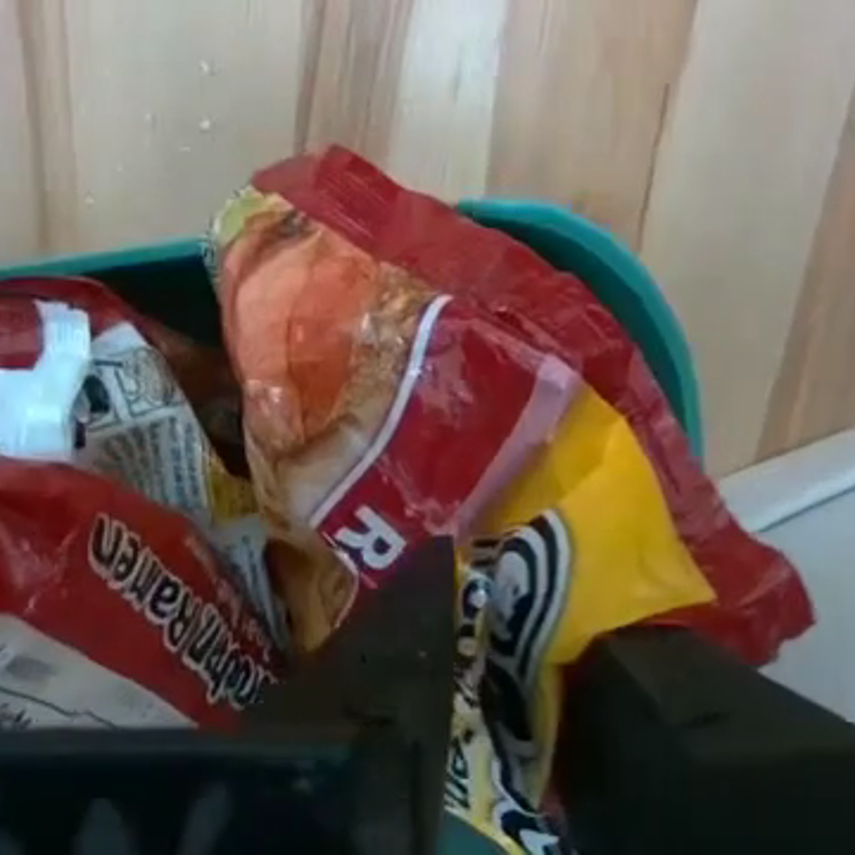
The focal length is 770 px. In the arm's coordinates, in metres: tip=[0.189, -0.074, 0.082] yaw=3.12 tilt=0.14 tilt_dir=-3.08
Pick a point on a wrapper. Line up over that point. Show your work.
Wrapper: at (492, 604)
Where the gripper would land: (412, 391)
Error right in the picture ≈ -0.005 m (measured in the arm's xy plane; from this camera angle, the point appears right of the landing spot)
Error up in the picture ≈ 0.009 m (measured in the arm's xy plane; from this camera angle, the point appears below the landing spot)
Picture right, in the arm's axes = (cos(yaw), sin(yaw)) = (cos(3.12), sin(3.12)) = (-1.000, 0.022)
Picture up, in the arm's axes = (-sin(yaw), cos(yaw)) = (-0.022, -1.000)
Move = error right · picture right + error up · picture up = -0.005 · (-1.000, 0.022) + 0.009 · (-0.022, -1.000) = (0.005, -0.009) m
Target = tip + move = (0.189, -0.074) + (0.005, -0.009) = (0.194, -0.083) m
Length of the move = √(0.005² + (-0.009)²) = 0.010 m
Lined up before the move (within 0.02 m)? 0.010 < 0.02, so yes
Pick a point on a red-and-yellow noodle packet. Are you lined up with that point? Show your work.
Red-and-yellow noodle packet: at (440, 407)
Where the gripper would land: (412, 391)
Error right in the picture ≈ -0.009 m (measured in the arm's xy plane; from this camera angle, the point appears right of the landing spot)
Error up in the picture ≈ 0.028 m (measured in the arm's xy plane; from this camera angle, the point appears below the landing spot)
Picture right, in the arm's axes = (cos(yaw), sin(yaw)) = (cos(3.12), sin(3.12)) = (-1.000, 0.022)
Picture up, in the arm's axes = (-sin(yaw), cos(yaw)) = (-0.022, -1.000)
Move = error right · picture right + error up · picture up = -0.009 · (-1.000, 0.022) + 0.028 · (-0.022, -1.000) = (0.008, -0.028) m
Target = tip + move = (0.189, -0.074) + (0.008, -0.028) = (0.197, -0.102) m
Length of the move = √(0.008² + (-0.028)²) = 0.029 m
Lined up (within 0.02 m)? 0.029 ≥ 0.02, so no
